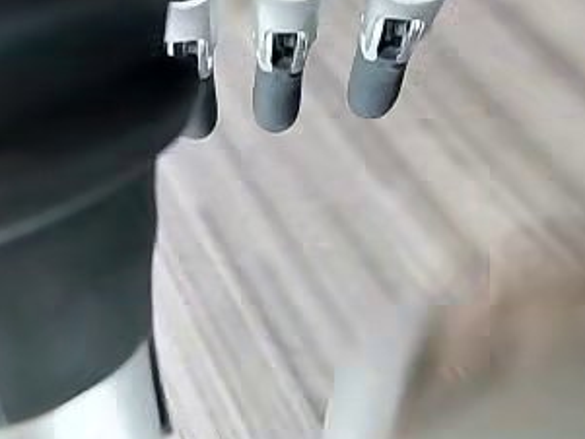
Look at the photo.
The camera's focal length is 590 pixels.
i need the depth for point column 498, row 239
Approx. 0.587 m.
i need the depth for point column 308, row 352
Approx. 0.641 m.
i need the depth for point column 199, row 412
Approx. 0.683 m.
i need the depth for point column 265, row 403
Approx. 0.650 m.
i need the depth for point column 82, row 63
Approx. 0.056 m.
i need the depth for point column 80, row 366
Approx. 0.066 m.
